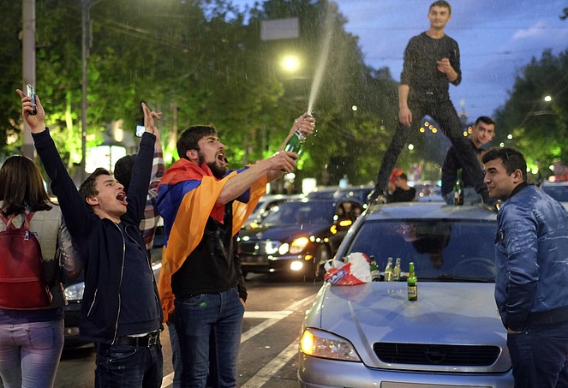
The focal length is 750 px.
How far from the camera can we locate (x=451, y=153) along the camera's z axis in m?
8.28

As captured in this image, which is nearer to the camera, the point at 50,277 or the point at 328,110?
the point at 50,277

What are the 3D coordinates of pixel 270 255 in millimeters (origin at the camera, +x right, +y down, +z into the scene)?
(-247, 1113, 13519)

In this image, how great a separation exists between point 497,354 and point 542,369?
1.89ft

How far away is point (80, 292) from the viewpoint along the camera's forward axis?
304 inches

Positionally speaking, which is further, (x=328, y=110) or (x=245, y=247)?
(x=328, y=110)

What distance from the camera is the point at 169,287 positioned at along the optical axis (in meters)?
4.04

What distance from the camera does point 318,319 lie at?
4.93m

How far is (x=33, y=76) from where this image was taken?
1622 cm

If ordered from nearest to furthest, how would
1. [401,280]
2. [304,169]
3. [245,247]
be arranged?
[401,280] → [245,247] → [304,169]

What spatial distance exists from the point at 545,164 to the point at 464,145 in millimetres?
60662

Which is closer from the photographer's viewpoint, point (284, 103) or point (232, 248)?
point (232, 248)

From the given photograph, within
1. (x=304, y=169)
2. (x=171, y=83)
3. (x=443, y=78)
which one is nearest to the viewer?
(x=443, y=78)

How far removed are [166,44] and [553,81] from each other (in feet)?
142

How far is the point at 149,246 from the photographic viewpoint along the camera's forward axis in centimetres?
430

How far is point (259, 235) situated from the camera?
14.0m

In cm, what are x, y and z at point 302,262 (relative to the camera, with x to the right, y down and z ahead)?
(34, 123, 1350)

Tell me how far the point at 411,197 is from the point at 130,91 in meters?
18.0

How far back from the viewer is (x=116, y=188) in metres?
3.60

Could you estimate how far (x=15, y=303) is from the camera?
3.70 m

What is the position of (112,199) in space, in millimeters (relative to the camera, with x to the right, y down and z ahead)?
(-813, 28, 3551)

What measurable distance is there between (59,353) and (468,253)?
335 centimetres

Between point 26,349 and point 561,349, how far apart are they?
271cm
